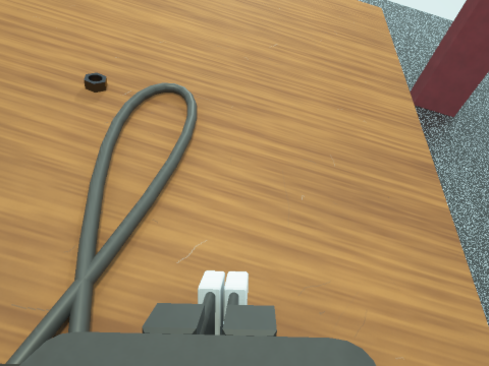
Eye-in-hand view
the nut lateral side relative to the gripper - left
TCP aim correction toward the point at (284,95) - right 0.035m and up 0.102m
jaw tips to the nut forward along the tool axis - 0.100m
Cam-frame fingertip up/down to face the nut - up
